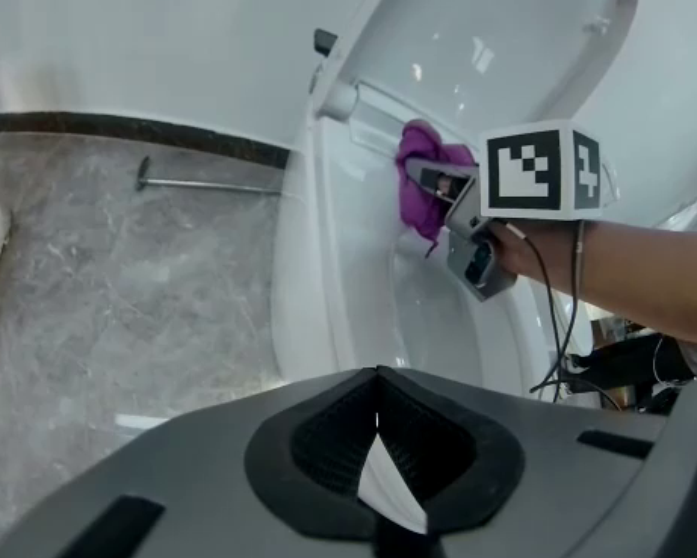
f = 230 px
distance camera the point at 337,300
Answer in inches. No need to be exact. 7
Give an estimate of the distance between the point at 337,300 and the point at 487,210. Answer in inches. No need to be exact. 5
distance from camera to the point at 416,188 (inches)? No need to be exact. 9
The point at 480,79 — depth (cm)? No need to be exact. 24
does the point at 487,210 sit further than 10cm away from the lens yes
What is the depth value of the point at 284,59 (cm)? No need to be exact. 43
